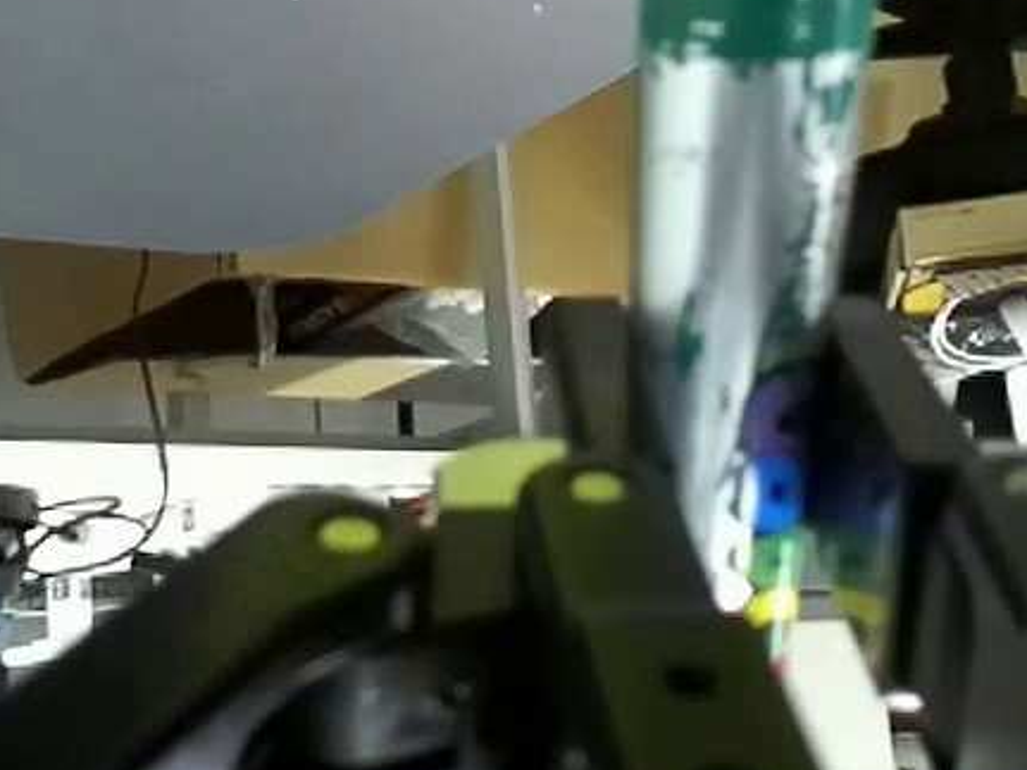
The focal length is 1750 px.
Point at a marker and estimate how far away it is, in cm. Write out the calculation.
Pixel: (747, 165)
Edges: (631, 238), (840, 252)
Apparent size = √((840 − 631)² + (252 − 238)²) = 209 px
True size ≈ 1.8 cm
Distance from the camera = focal length × true size ÷ apparent size = 1750 × 1.8 ÷ 209 = 15.1 cm
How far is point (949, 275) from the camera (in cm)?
220.4
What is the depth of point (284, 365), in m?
2.230
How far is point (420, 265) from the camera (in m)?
1.863
